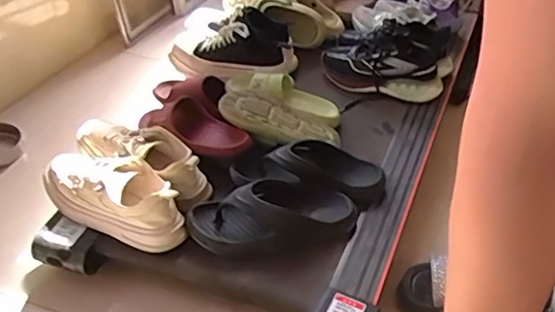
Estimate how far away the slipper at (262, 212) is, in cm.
91.9
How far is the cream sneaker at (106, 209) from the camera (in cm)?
90.9
